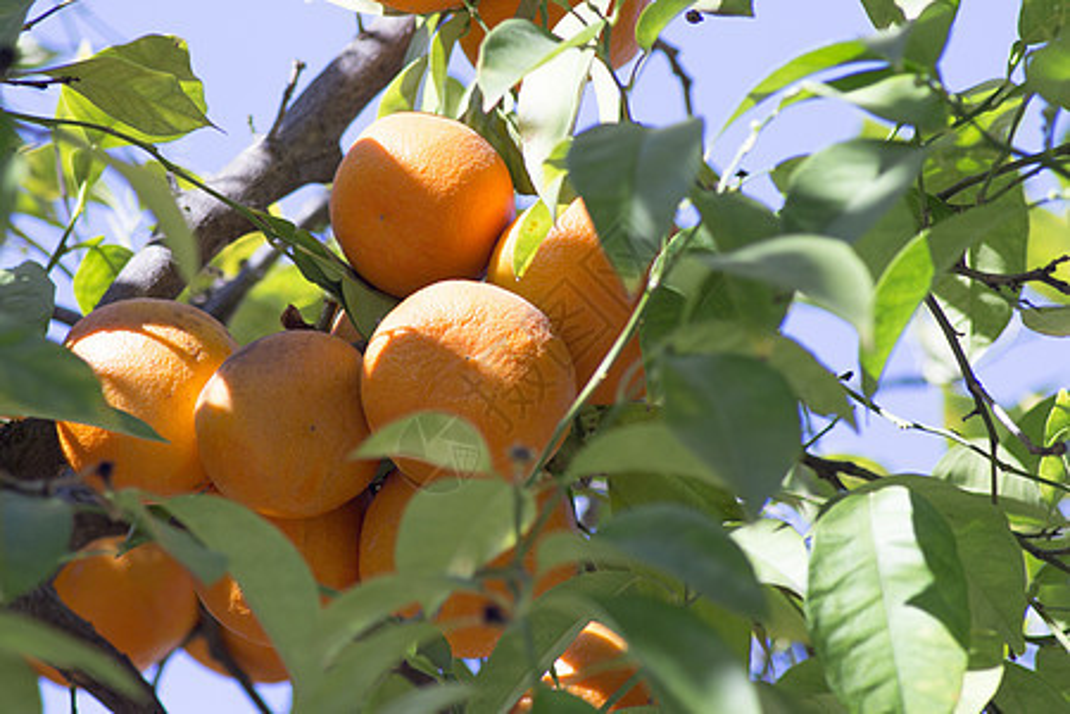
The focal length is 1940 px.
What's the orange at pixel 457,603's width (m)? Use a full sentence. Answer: The real width of the orange at pixel 457,603 is roughly 0.068 m.
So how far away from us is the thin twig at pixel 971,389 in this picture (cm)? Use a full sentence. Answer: Measured from the camera, the thin twig at pixel 971,389 is 75.3 cm away.
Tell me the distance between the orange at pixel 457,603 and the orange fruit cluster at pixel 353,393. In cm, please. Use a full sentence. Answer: Measured in 3D, the distance from the orange at pixel 457,603 to the orange fruit cluster at pixel 353,393 is 8.5 cm.
